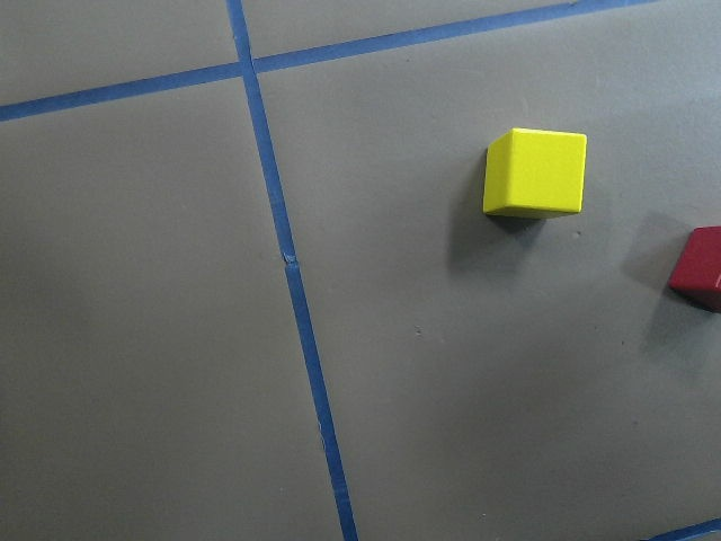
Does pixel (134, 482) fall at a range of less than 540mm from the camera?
yes
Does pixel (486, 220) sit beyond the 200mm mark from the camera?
yes
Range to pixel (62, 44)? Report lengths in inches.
~14in
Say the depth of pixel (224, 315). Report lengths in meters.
~0.36m
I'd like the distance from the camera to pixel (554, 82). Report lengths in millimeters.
~375mm
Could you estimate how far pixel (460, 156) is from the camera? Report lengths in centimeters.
~37cm
